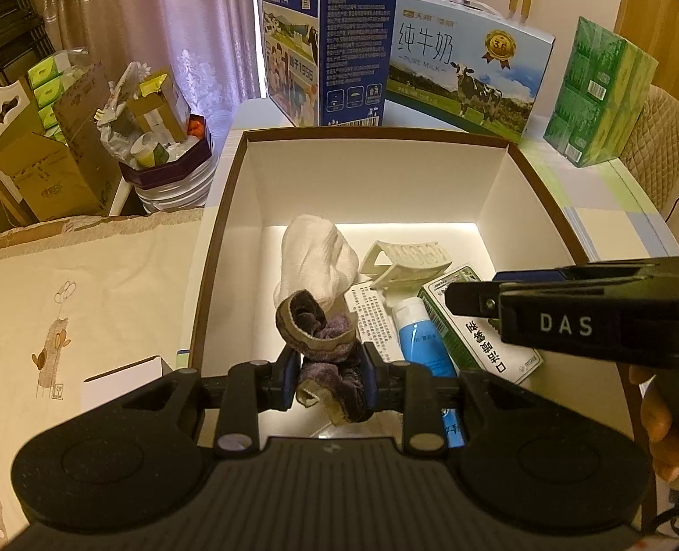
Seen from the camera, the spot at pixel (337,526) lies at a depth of 4.0 cm.
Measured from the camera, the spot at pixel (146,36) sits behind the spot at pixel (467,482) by 80.6 cm.
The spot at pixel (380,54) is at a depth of 30.8 cm.
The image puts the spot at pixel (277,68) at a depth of 40.9 cm.
